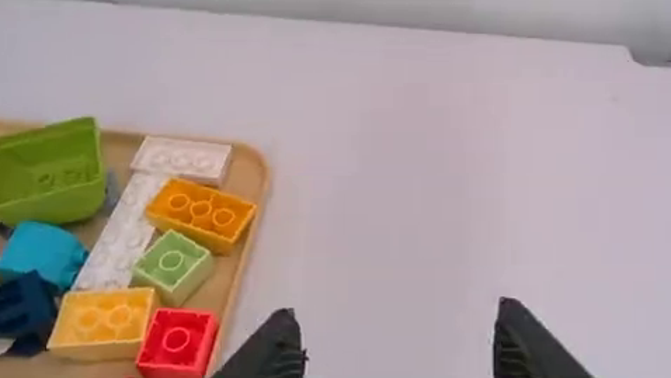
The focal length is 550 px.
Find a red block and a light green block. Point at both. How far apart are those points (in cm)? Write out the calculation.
Red block: pixel (178, 346), depth ≈ 29.1 cm
Light green block: pixel (173, 267), depth ≈ 31.8 cm
Difference across the image ≈ 3.8 cm
Depth difference = 31.8 − 29.1 = 2.7 cm
Distance = √(difference across the image² + depth difference²) = √(3.8² + 2.7²) = 4.7 cm
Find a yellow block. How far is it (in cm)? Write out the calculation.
Pixel: (105, 322)
Edge pixels: (55, 324), (148, 324)
Size in pixels = 148 − 55 = 93 px
True size ≈ 4.7 cm
Depth = focal length × true size / size in pixels = 550 × 4.7 / 93 = 27.8 cm
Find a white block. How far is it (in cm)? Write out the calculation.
Pixel: (181, 159)
Edge pixels: (137, 150), (227, 164)
Size in pixels = √((227 − 137)² + (164 − 150)²) = 91 px
True size ≈ 6.8 cm
Depth = focal length × true size / size in pixels = 550 × 6.8 / 91 = 41.1 cm
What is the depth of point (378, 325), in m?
0.328
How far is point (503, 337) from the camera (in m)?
0.086
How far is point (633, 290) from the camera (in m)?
0.355
